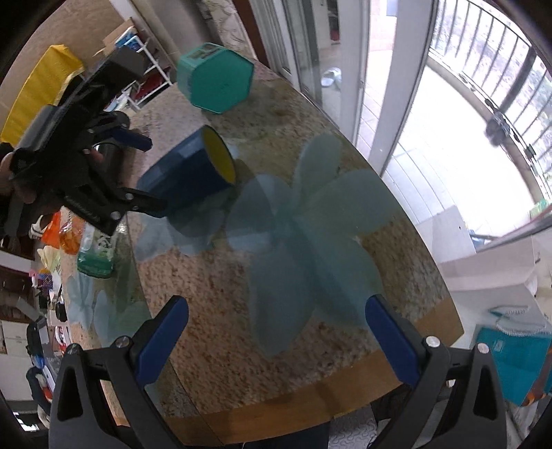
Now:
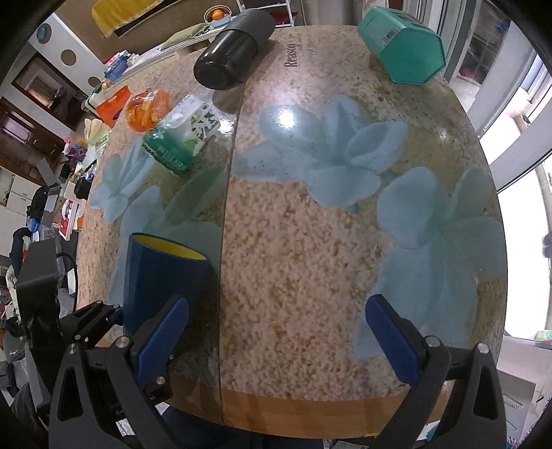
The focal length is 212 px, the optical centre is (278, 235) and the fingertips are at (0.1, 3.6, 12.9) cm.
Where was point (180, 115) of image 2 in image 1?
[87, 239]
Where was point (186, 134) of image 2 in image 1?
[96, 250]
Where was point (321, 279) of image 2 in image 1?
[211, 308]
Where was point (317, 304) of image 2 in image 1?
[217, 327]
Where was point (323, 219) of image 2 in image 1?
[195, 265]
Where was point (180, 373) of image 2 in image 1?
[174, 416]
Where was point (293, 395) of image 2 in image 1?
[245, 402]
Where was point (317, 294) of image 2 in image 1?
[214, 320]
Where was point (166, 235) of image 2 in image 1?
[121, 321]
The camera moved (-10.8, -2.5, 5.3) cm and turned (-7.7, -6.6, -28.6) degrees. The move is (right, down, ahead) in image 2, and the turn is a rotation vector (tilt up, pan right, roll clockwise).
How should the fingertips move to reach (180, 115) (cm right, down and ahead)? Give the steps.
Same point in image 1: (87, 239)
Lens distortion: too large to triangulate
Depth ≈ 17.8 cm
Right of the camera ≈ -10.2 cm
Down from the camera ≈ -12.4 cm
From the fingertips = (right, down, depth) − fingertips = (-10.2, -12.4, 17.8) − (0.1, 3.6, 12.9) = (-10.3, -16.0, 4.9) cm
Would closing now pinch that exact spot? no
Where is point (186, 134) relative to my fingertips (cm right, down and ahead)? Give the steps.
Same point in image 1: (96, 250)
Lens distortion: too large to triangulate
Depth ≈ 18.5 cm
Right of the camera ≈ -9.4 cm
Down from the camera ≈ -10.4 cm
From the fingertips = (right, down, depth) − fingertips = (-9.4, -10.4, 18.5) − (0.1, 3.6, 12.9) = (-9.5, -14.0, 5.6) cm
Would closing now pinch that exact spot? no
